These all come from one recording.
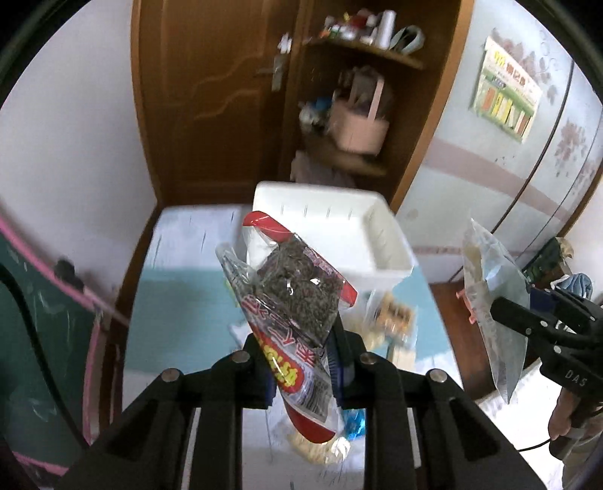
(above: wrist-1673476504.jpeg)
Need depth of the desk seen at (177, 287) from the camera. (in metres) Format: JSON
{"result_m": 0.43}
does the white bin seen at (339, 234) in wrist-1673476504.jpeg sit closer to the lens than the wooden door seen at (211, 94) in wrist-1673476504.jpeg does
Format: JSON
{"result": true}
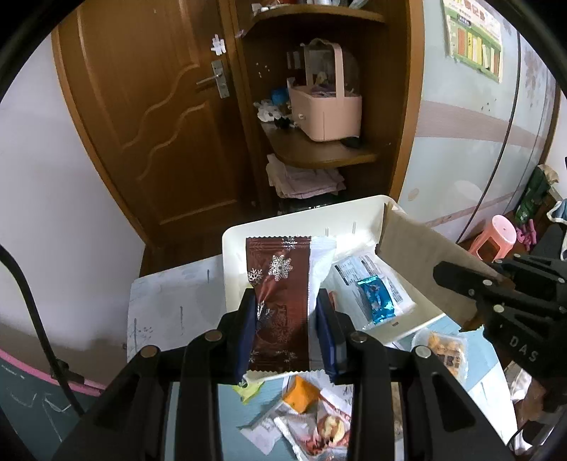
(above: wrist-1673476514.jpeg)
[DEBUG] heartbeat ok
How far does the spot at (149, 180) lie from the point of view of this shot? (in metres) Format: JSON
{"result_m": 1.01}
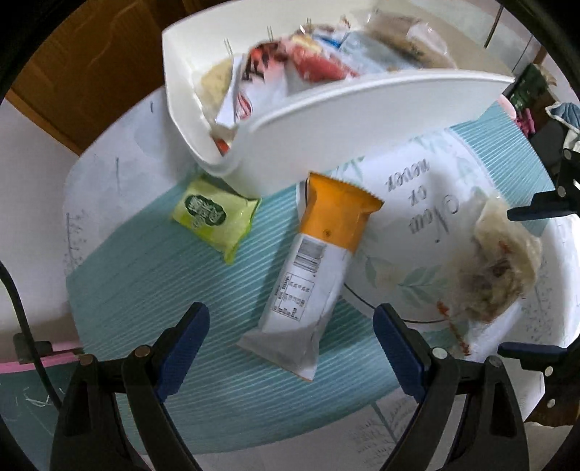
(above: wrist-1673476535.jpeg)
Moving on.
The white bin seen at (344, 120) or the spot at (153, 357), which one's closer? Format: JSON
{"result": "spot at (153, 357)"}
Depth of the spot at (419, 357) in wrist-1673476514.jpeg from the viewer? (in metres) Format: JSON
{"result_m": 0.06}
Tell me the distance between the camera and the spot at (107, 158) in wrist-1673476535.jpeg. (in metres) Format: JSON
{"result_m": 0.20}
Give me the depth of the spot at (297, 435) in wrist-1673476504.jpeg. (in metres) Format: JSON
{"result_m": 0.28}
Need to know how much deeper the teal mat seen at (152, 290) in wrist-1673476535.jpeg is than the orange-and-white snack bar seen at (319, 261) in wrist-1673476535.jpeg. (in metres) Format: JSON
{"result_m": 0.03}
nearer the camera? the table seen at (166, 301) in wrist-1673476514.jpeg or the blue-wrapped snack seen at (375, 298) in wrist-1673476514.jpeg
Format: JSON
{"result": "blue-wrapped snack"}
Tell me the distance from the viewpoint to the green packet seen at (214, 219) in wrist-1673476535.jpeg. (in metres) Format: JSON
{"result_m": 0.14}
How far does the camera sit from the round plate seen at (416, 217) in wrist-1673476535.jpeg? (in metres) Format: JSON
{"result_m": 0.15}
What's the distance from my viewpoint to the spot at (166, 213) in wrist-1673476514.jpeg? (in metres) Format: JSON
{"result_m": 1.20}
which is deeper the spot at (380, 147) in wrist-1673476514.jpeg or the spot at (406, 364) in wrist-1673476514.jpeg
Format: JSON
{"result": "spot at (380, 147) in wrist-1673476514.jpeg"}
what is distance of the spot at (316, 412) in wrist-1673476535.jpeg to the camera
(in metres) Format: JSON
{"result_m": 0.12}
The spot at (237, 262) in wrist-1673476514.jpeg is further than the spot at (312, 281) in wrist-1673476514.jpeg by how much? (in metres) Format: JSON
{"result_m": 0.27}
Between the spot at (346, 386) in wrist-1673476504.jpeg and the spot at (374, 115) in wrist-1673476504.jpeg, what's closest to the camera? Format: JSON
{"result": "spot at (346, 386) in wrist-1673476504.jpeg"}
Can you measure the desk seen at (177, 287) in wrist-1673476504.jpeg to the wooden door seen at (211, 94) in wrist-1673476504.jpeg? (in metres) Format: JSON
{"result_m": 1.05}
